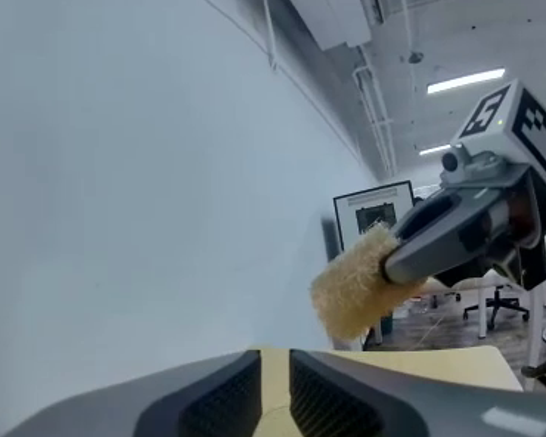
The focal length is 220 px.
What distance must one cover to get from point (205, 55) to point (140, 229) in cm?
72.2

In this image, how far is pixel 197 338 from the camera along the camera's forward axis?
48.4cm

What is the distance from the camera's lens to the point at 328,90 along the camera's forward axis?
8.591 feet

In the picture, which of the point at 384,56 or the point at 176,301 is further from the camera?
the point at 384,56

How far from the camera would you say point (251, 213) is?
780 millimetres

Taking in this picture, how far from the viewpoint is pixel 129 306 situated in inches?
14.74

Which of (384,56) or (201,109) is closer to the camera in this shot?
(201,109)

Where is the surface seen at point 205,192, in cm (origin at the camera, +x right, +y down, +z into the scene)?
(-19.2, -7.6, 62.4)

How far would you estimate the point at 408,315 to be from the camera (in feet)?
7.257

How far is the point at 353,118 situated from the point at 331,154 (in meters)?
2.413

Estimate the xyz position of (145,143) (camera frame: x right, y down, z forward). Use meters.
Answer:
(-0.305, -0.185, 0.484)

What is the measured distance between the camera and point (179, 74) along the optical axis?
0.617 m

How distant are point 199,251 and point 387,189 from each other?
1004 millimetres

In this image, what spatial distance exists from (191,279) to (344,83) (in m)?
3.655

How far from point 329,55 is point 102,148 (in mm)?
3232

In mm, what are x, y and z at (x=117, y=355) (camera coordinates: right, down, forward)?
(-299, 254, 323)

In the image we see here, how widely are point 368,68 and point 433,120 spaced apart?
3213 millimetres

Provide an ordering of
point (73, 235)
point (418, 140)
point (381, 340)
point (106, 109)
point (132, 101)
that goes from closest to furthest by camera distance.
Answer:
point (73, 235) → point (106, 109) → point (132, 101) → point (381, 340) → point (418, 140)

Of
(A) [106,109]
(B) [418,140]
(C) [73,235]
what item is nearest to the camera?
(C) [73,235]

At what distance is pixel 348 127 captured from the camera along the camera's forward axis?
129.51 inches

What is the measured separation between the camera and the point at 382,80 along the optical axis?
3.330 meters

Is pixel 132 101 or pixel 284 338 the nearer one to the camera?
pixel 132 101

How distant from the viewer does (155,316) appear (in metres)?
0.415
